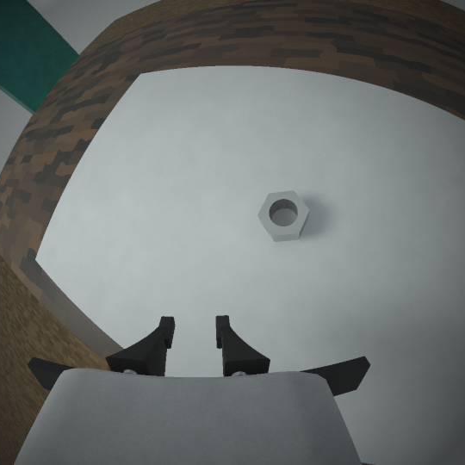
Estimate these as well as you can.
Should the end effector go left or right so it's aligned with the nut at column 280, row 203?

Pretty sure it's right.

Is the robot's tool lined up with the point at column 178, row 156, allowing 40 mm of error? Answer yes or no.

No.

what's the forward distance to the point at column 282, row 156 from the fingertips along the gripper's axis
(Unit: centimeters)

Approx. 10.5 cm.

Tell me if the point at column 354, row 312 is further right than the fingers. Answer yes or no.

Yes.

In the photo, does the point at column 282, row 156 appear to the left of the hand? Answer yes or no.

No.

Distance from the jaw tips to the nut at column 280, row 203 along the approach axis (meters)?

0.072 m or so.

